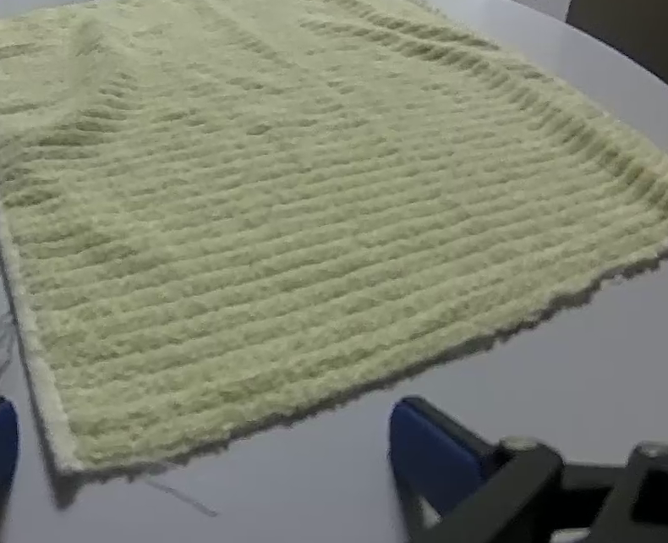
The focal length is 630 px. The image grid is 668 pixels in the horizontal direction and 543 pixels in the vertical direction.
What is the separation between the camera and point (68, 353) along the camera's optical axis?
0.163 m

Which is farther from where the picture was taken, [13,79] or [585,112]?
[585,112]

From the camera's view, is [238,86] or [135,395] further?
[238,86]

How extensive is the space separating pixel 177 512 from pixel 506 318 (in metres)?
0.121

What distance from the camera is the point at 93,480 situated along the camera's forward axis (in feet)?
0.451

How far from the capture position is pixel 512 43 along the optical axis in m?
0.406

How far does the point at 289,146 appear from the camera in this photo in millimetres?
257

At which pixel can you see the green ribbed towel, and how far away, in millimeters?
[277,205], 226 millimeters

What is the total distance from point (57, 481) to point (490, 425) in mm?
116

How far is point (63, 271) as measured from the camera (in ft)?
0.611

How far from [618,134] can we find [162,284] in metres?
0.266

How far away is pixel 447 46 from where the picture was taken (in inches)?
14.59

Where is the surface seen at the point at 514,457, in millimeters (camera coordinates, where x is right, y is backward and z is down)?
(31, -97, 30)

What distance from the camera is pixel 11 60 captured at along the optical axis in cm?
30.0

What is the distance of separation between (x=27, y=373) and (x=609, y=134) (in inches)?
11.97

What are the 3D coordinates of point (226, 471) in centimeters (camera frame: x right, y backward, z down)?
(-2.5, -14.7, 4.9)

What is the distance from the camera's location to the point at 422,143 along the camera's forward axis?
0.276m

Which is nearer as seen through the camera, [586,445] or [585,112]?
[586,445]
